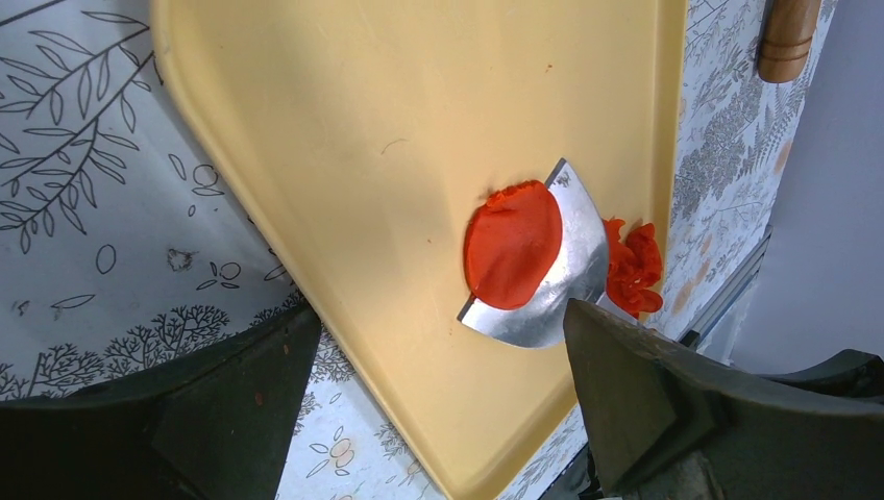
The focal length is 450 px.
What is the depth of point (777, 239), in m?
0.598
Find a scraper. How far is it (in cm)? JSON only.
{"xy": [525, 327], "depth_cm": 23.0}
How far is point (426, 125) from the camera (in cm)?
15.3
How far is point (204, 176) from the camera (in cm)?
11.5
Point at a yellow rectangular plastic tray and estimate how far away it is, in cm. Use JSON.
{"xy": [372, 108], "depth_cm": 13.6}
